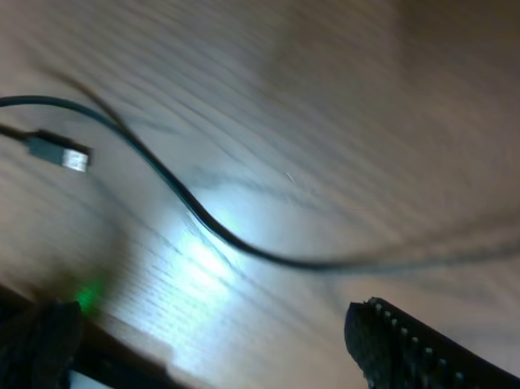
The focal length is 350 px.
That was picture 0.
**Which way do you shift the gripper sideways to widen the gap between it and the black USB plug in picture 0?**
right

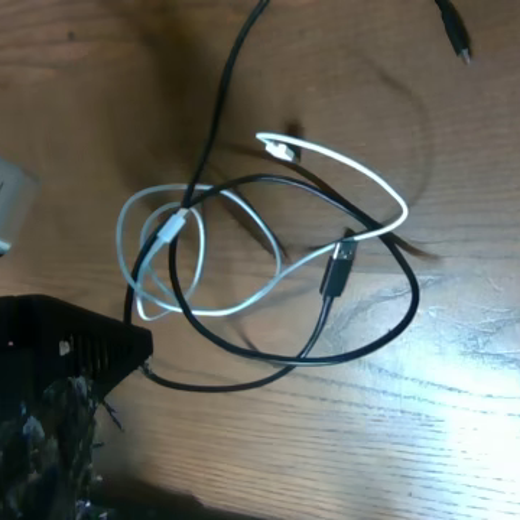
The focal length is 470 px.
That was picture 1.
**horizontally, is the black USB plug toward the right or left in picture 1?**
right

